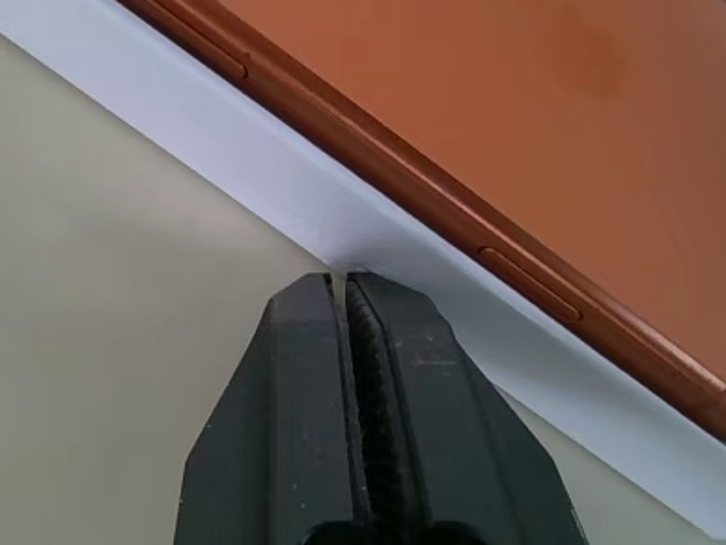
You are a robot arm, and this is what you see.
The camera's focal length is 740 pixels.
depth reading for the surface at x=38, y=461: 0.082 meters
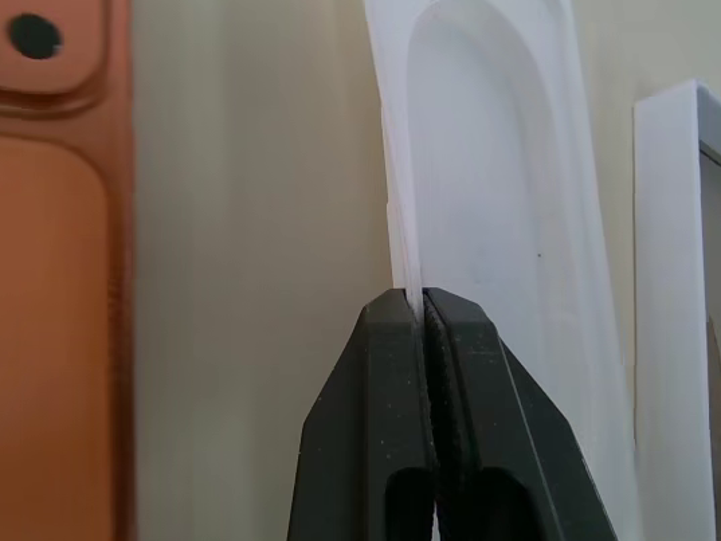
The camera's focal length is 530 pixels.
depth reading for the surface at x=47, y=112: 0.079 meters
